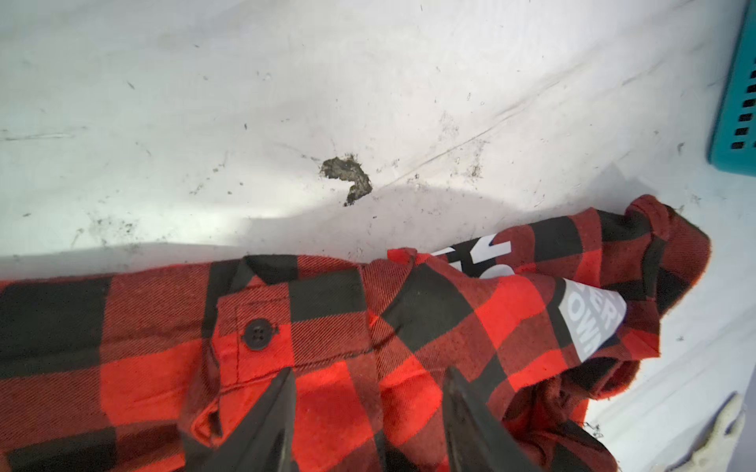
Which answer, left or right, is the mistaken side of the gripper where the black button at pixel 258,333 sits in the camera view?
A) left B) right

B) right

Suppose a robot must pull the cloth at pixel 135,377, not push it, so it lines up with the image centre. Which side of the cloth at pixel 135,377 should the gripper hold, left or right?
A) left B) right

B) right

